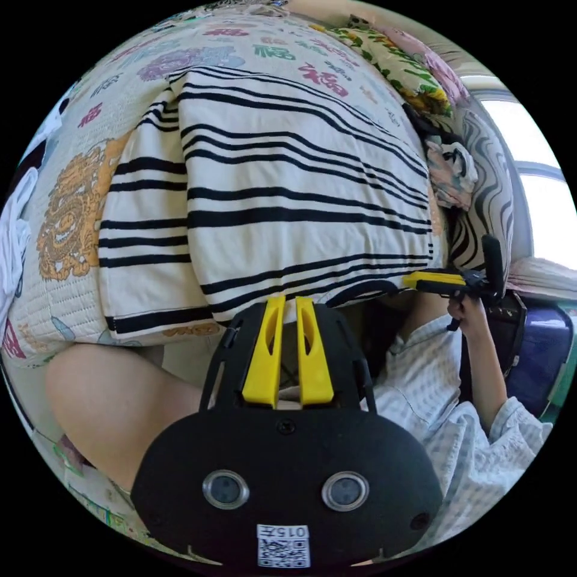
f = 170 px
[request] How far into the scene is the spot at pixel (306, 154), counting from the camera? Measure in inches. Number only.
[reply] 5.8
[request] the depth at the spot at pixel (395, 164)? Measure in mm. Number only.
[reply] 230
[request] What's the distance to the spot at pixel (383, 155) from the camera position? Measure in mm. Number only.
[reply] 211
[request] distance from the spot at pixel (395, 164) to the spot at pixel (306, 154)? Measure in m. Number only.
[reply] 0.221
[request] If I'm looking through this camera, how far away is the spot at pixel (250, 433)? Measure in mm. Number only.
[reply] 43
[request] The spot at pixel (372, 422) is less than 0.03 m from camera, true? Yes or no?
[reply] No.
